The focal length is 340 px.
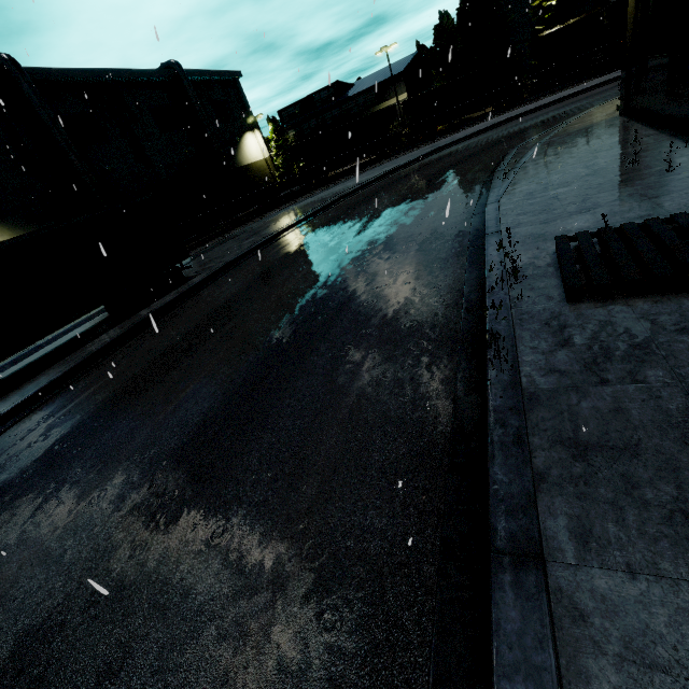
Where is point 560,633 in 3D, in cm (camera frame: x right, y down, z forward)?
(124, 166, 198)

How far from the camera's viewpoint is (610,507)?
242cm

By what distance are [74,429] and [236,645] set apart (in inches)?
256

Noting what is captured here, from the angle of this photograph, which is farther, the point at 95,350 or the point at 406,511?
the point at 95,350

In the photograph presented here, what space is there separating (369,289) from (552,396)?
5.23 meters

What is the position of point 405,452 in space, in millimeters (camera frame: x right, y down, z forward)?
(664, 1181, 3760)

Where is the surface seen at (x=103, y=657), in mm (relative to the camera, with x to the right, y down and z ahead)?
(-2109, 2741, 3020)

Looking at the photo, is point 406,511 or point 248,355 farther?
point 248,355

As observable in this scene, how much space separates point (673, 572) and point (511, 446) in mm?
1203

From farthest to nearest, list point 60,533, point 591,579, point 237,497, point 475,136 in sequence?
point 475,136
point 60,533
point 237,497
point 591,579

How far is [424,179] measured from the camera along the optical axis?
18297 mm

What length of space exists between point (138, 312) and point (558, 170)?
15.2m

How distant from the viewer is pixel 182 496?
437 cm

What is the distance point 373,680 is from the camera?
2.29 m

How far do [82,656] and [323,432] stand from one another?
118 inches

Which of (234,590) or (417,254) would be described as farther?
(417,254)

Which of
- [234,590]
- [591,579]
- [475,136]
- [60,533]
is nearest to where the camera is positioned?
[591,579]

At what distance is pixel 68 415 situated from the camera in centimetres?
791

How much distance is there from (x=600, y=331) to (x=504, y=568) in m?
2.96

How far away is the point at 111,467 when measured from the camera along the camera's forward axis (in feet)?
18.0

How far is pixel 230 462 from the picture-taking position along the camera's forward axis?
15.1 feet

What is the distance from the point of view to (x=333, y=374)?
219 inches

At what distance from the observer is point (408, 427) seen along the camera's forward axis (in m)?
4.04
